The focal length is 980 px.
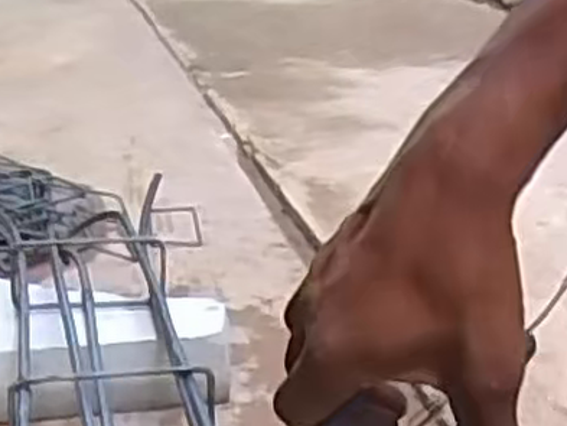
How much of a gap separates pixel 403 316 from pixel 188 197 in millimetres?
1175

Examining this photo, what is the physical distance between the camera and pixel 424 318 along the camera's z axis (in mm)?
346

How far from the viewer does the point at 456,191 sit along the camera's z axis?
0.339m

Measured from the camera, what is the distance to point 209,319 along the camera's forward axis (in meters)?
0.961

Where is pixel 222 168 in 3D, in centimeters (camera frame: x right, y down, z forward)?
(-10.5, -7.7, 169.2)

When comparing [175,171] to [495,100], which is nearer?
[495,100]

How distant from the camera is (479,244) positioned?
33.7 centimetres

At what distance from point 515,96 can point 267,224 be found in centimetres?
110.5

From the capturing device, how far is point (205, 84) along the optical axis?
2.450 meters

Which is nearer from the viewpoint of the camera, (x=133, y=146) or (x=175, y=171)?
(x=175, y=171)

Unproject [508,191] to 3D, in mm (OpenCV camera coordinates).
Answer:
(77, -7, 343)

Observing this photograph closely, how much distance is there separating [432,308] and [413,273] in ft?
0.044

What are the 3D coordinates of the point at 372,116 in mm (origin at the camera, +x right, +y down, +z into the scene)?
(190, -207, 2128)

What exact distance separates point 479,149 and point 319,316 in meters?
0.085

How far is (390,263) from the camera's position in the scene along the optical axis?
0.350 meters

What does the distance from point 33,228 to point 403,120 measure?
1.040 metres

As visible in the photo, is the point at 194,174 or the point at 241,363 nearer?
the point at 241,363

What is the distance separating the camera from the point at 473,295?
0.341 meters

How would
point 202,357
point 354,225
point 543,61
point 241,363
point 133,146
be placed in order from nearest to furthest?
point 543,61
point 354,225
point 202,357
point 241,363
point 133,146

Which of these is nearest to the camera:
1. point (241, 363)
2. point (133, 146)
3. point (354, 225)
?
point (354, 225)

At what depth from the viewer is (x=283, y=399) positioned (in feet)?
1.292

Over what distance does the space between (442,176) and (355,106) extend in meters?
1.900

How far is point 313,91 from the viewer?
2351mm
